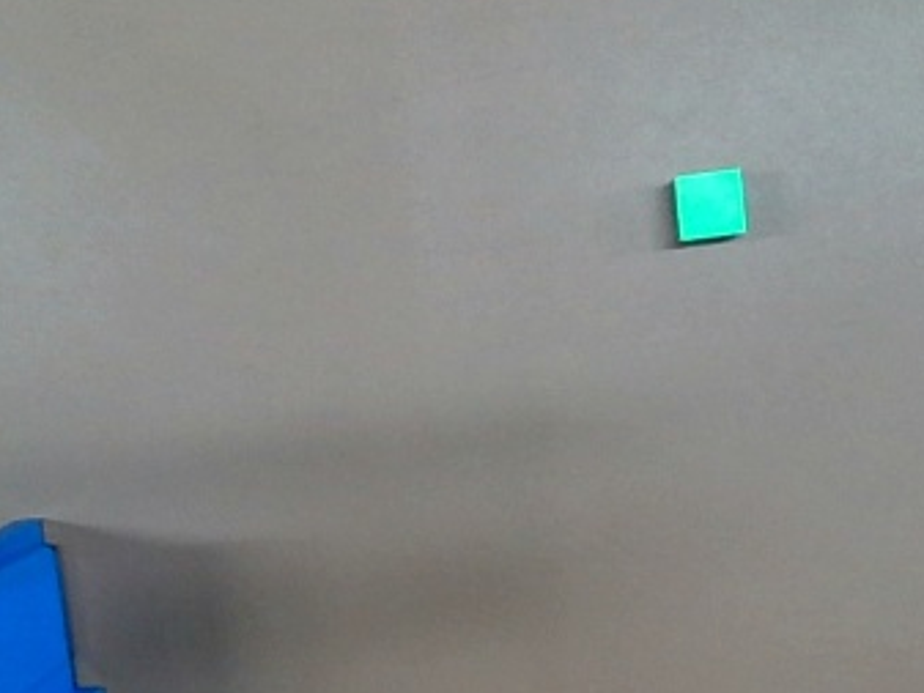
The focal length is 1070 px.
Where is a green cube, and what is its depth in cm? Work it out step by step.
Position in the image: (706, 195)
Opposite edges: (676, 210), (744, 200)
Span in pixels = sqrt((744 - 676)^2 + (210 - 200)^2) = 69 px
Physical span: about 3.7 cm
Depth = focal length * physical span / span in pixels = 1070 * 3.7 / 69 = 57.4 cm
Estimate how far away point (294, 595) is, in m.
0.674
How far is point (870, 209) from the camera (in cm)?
58.9
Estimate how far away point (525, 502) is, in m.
0.644
